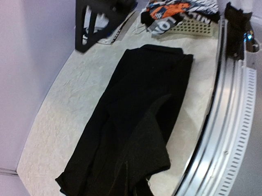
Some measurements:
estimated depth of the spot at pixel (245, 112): 29.2 cm
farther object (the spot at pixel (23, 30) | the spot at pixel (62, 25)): the spot at pixel (62, 25)
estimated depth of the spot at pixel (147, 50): 49.4 cm
